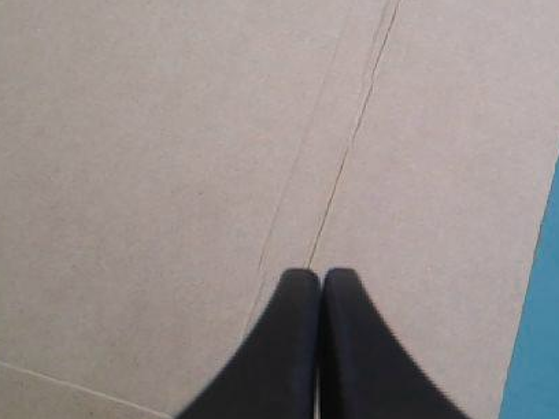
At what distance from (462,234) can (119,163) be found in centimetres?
15.7

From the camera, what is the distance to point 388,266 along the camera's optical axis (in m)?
0.305

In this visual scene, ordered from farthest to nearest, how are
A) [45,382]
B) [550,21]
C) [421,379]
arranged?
[550,21], [45,382], [421,379]

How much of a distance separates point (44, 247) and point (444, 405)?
0.235 m

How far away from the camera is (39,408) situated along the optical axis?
27.5 centimetres

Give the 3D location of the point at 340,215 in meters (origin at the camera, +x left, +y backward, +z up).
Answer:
(-0.028, -0.306, -0.003)

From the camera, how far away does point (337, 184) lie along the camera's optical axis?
30.8 centimetres

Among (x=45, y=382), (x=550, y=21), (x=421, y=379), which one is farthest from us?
(x=550, y=21)

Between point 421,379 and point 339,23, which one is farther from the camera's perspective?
point 339,23

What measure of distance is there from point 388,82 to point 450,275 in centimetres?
9.5

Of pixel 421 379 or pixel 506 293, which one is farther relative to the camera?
pixel 506 293

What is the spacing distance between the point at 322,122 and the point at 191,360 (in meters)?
0.119

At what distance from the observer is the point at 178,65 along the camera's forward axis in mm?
307

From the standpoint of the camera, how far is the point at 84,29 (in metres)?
0.304

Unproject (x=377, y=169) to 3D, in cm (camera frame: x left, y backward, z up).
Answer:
(-4.5, -31.2, 1.9)

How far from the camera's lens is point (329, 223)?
0.305 m

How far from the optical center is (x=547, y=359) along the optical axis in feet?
1.012

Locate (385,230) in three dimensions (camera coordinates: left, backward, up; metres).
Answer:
(-0.048, -0.308, -0.010)

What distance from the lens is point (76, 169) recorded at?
0.293 m

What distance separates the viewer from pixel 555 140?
12.89 inches

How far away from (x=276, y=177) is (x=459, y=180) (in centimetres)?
8.8

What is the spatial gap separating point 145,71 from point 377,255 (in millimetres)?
133
